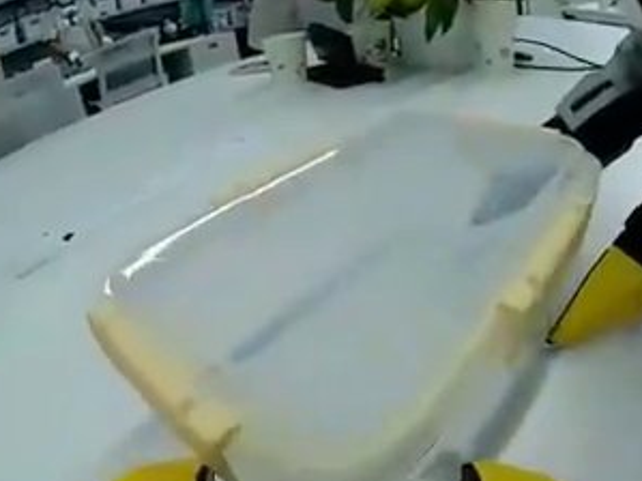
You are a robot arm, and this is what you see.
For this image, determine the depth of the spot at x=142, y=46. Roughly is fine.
2.7 m.

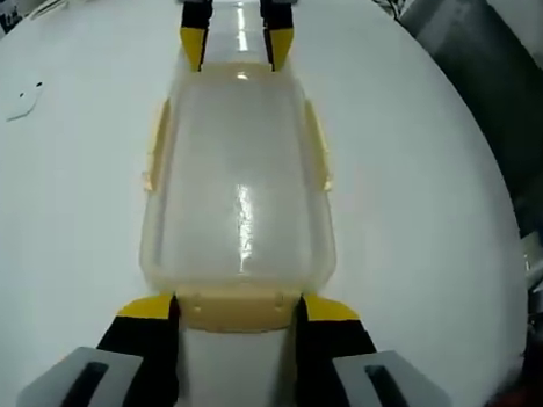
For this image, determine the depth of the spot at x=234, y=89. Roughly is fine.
0.2 m.

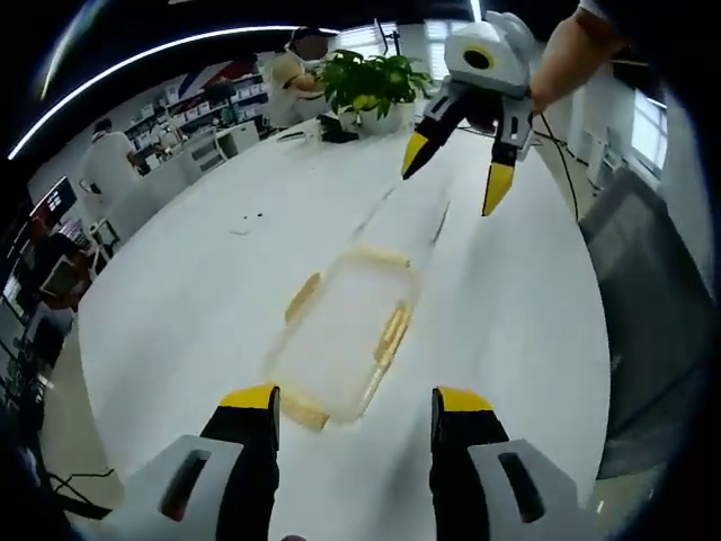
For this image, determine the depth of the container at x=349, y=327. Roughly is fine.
0.2 m.

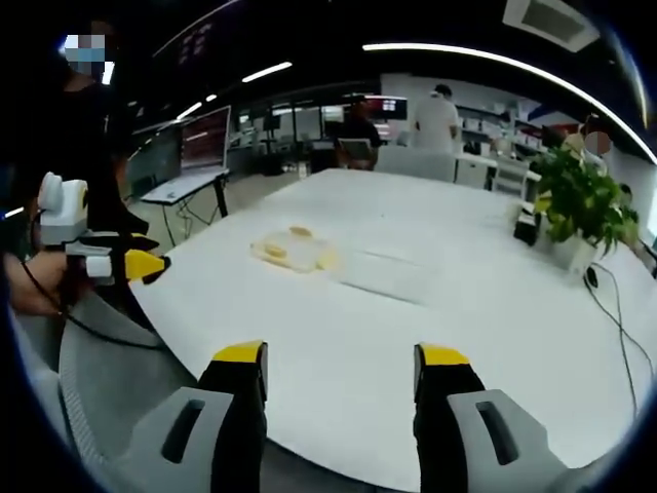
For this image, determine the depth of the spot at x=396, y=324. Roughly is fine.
0.3 m.

